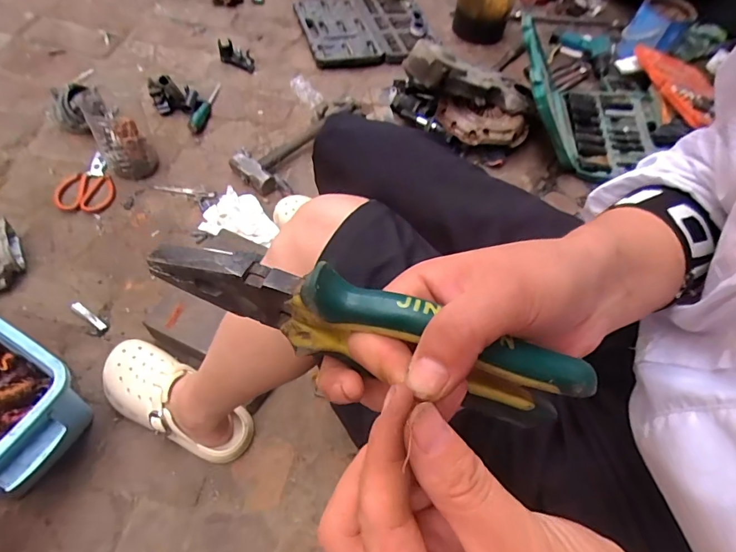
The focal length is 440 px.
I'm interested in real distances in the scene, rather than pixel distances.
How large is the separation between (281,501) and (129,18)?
52.18 inches

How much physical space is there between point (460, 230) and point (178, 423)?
0.479 metres

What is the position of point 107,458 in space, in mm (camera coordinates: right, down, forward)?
(-382, 268, 650)

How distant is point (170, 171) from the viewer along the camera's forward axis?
93.1 cm

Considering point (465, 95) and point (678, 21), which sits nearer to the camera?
point (465, 95)

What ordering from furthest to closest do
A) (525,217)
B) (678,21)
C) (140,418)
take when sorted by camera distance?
(678,21) → (140,418) → (525,217)

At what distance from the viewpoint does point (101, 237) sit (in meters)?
0.827

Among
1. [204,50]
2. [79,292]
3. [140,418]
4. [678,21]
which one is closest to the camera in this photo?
[140,418]

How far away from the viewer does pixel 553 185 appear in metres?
1.077

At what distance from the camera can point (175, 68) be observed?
1.065 metres

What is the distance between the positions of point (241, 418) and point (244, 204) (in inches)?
16.73

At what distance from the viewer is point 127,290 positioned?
2.577ft

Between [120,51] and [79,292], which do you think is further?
[120,51]

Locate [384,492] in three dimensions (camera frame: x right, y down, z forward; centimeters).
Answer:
(0.5, 7.0, 14.4)

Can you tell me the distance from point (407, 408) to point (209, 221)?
0.772 meters

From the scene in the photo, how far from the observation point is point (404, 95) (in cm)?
112.1

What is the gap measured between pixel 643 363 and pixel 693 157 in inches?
5.76

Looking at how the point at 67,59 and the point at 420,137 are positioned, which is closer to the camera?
the point at 420,137

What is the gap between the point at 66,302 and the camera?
0.759 metres

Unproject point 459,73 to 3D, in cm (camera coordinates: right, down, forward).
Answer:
(20.4, -45.1, 99.0)

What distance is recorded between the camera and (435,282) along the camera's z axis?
0.660ft

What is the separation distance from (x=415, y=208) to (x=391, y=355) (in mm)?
247

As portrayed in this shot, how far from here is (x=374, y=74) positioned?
1184 millimetres
